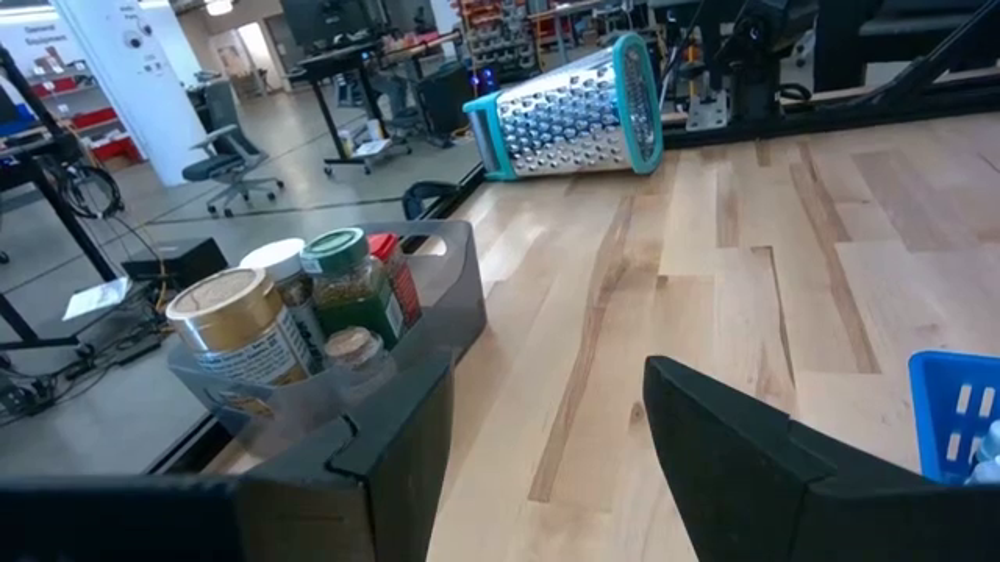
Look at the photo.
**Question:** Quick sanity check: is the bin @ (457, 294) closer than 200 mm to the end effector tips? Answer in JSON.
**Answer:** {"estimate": false}

